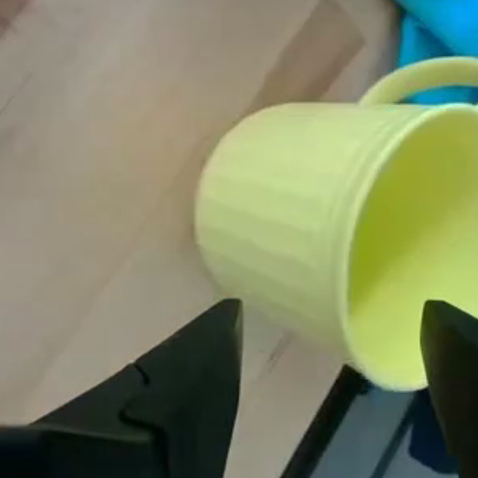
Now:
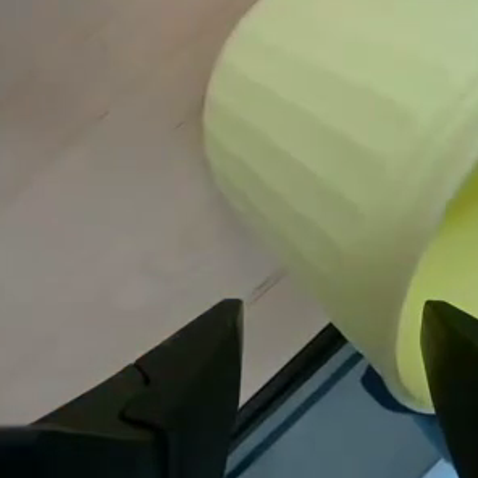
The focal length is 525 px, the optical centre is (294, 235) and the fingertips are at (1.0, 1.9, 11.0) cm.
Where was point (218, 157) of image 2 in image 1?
[211, 261]
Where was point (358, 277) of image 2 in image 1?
[320, 307]
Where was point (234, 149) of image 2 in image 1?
[218, 250]
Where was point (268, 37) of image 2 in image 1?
[225, 173]
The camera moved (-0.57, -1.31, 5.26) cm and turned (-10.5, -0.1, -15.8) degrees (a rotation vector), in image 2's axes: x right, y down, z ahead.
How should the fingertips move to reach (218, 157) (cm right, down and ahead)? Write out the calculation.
Match in image 1: (211, 261)
Lens distortion: small
Without the rotation = (211, 261) rotated by (10.5, 0.1, 15.8) degrees = (220, 142)
Parallax in y = 142 − 157 = -15 px
Pixels from centre = 142 − 235 = -93 px
Depth = (focal length × move down − pixels from centre × move ahead) / parallax = (525 × (-1.31) − (-93) × 5.26) / (-15) = (-687.75 − (-489.18)) / (-15) = -198.57 / (-15) = 13.2 cm
Right of the camera = (x − centre x) × depth / focal length = (218 − 294) × 13.2 / 525 = -1.9 cm
Down from the camera = (y − centre y) × depth / focal length = (157 − 235) × 13.2 / 525 = -2.0 cm
Offset = (right, down, depth) − fingertips = (-1.9, -2.0, 13.2) − (1.0, 1.9, 11.0) = (-2.9, -3.9, 2.2) cm
Would closing now pinch that exact spot? no
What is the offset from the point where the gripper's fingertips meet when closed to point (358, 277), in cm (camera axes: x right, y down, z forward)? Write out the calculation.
Match in image 1: (320, 307)
Lens distortion: small
Without the rotation = (320, 307) rotated by (10.5, 0.1, 15.8) degrees = (313, 216)
Parallax in y = 216 − 277 = -61 px
Pixels from centre = 216 − 235 = -19 px
Depth = (focal length × move down − pixels from centre × move ahead) / parallax = (525 × (-1.31) − (-19) × 5.26) / (-61) = (-687.75 − (-99.94)) / (-61) = -587.81 / (-61) = 9.6 cm
Right of the camera = (x − centre x) × depth / focal length = (358 − 294) × 9.6 / 525 = 1.2 cm
Down from the camera = (y − centre y) × depth / focal length = (277 − 235) × 9.6 / 525 = 0.8 cm
Offset = (right, down, depth) − fingertips = (1.2, 0.8, 9.6) − (1.0, 1.9, 11.0) = (0.2, -1.1, -1.4) cm
Would closing now pinch that exact spot? maybe
